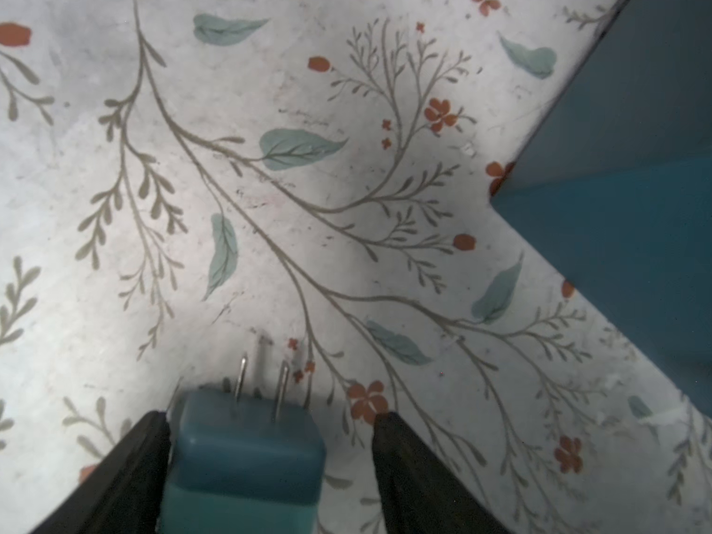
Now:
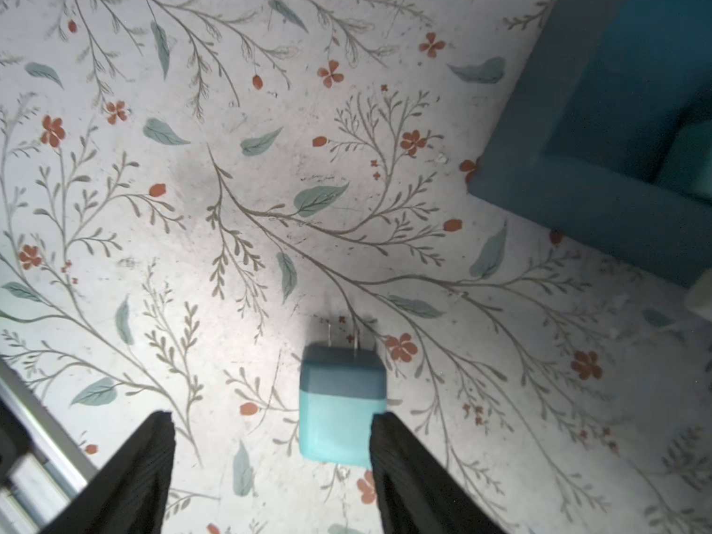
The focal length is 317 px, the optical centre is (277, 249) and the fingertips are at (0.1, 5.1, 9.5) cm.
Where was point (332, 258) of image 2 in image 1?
[299, 246]
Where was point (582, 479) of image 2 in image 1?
out of view
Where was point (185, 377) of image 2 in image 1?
out of view
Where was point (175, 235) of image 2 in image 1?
[27, 129]
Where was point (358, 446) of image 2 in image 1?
out of view
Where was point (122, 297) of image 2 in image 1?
out of view
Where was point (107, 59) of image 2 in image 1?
out of view
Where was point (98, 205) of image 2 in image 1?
out of view
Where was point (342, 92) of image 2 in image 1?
[365, 8]
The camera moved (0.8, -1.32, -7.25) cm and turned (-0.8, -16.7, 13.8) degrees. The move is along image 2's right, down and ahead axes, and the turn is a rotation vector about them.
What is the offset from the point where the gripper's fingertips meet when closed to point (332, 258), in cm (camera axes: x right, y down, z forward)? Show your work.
Same point in image 1: (299, 246)
Lens distortion: small
Corrected for the turn = (299, 246) rotated by (0.8, 16.7, -13.8) degrees = (394, 224)
Parallax in x = 394 - 332 = 62 px
Pixels from centre = 394 - 277 = 117 px
Depth = (focal length × move right - pixels from centre × move ahead) / parallax = (317 × 0.8 - 117 × (-7.25)) / 62 = (253.6 - (-848.25)) / 62 = 1101.85 / 62 = 17.8 cm
Right of the camera = (x - centre x) × depth / focal length = (332 - 277) × 17.8 / 317 = 3.1 cm
Down from the camera = (y - centre y) × depth / focal length = (258 - 249) × 17.8 / 317 = 0.5 cm
Offset = (right, down, depth) - fingertips = (3.1, 0.5, 17.8) - (0.1, 5.1, 9.5) = (3.0, -4.6, 8.3) cm
Between the fingers? no
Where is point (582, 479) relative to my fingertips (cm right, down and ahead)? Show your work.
Same point in image 1: out of view, so can't triangulate
Depth by eye ≈ 15.8 cm
Right of the camera ≈ 15.3 cm
Down from the camera ≈ 10.7 cm
Offset = (right, down, depth) - fingertips = (15.3, 10.7, 15.8) - (0.1, 5.1, 9.5) = (15.2, 5.6, 6.3) cm
Between the fingers? no
